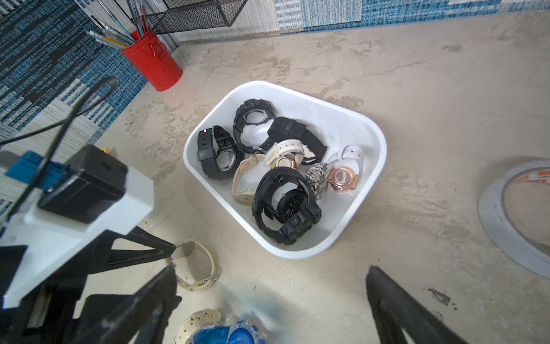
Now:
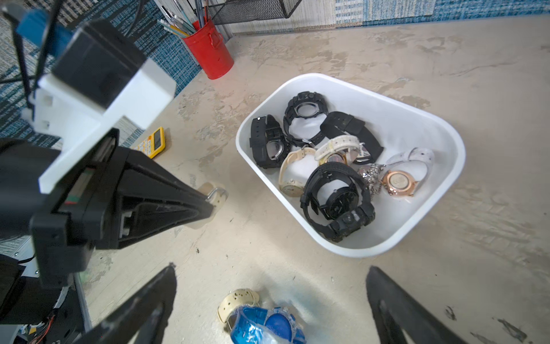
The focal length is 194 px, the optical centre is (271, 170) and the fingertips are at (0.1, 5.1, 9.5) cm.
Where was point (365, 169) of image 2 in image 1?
[310, 170]
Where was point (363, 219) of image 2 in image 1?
[309, 219]
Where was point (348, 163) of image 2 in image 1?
[297, 165]
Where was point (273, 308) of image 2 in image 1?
[235, 324]
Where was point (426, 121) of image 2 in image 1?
[356, 120]
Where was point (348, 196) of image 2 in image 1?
[297, 198]
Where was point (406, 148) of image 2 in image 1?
[342, 146]
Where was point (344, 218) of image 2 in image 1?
[291, 221]
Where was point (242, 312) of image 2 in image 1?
[199, 337]
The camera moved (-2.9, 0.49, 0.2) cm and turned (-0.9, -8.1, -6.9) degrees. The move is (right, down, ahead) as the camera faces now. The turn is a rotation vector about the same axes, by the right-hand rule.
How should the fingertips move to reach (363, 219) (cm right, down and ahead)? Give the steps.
In image 1: (309, 219)
Lens distortion: small
Without the rotation = (309, 219) rotated by (0.9, 8.1, 6.9) degrees = (332, 224)
Shift in x = 332 − 363 = -31 px
Pixels from centre = 332 − 271 = 61 px
Depth = (focal length × move right − pixels from centre × move ahead) / shift = (194 × (-2.9) − 61 × 0.2) / (-31) = (-562.6 − 12.2) / (-31) = -574.8 / (-31) = 18.5 cm
Right of the camera ≈ 8.8 cm
Down from the camera ≈ 4.4 cm
From the fingertips = (right, down, depth) − fingertips = (8.8, 4.4, 18.5) − (0.1, 5.1, 9.5) = (8.7, -0.7, 9.0) cm
Between the fingers? no
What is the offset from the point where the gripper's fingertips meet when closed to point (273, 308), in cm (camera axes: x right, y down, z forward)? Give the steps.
In image 1: (235, 324)
Lens distortion: small
Without the rotation = (235, 324) rotated by (0.9, 8.1, 6.9) degrees = (246, 312)
Shift in x = 246 − 273 = -27 px
Pixels from centre = 246 − 271 = -25 px
Depth = (focal length × move right − pixels from centre × move ahead) / shift = (194 × (-2.9) − (-25) × 0.2) / (-27) = (-562.6 − (-5)) / (-27) = -557.6 / (-27) = 20.7 cm
Right of the camera ≈ 0.2 cm
Down from the camera ≈ 13.8 cm
From the fingertips = (right, down, depth) − fingertips = (0.2, 13.8, 20.7) − (0.1, 5.1, 9.5) = (0.1, 8.7, 11.2) cm
Between the fingers? no
